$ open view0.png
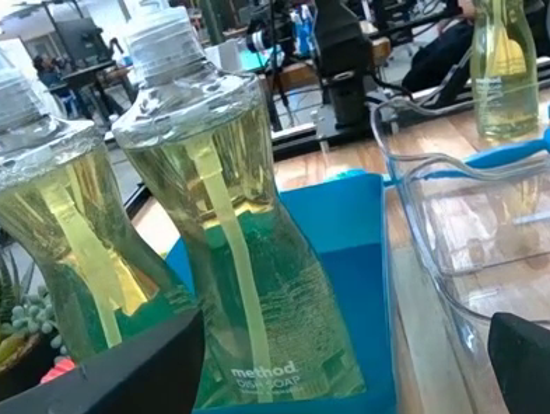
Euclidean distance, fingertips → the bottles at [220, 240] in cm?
10.3cm.

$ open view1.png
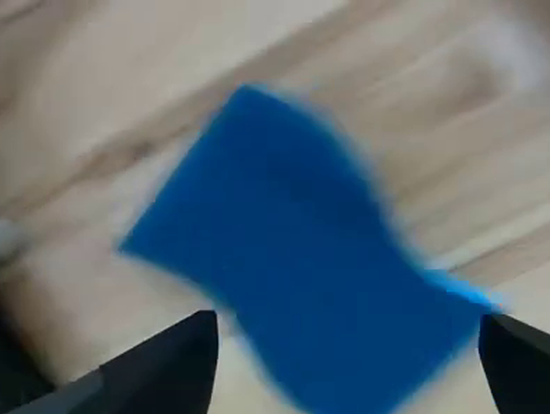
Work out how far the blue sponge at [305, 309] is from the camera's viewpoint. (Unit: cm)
15.3cm.

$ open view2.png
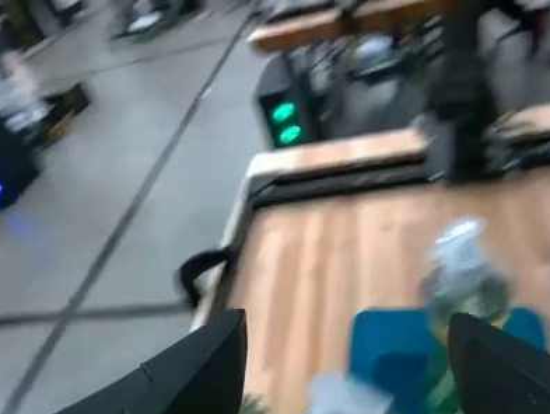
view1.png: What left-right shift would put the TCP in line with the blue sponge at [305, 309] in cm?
Left 1.4cm.

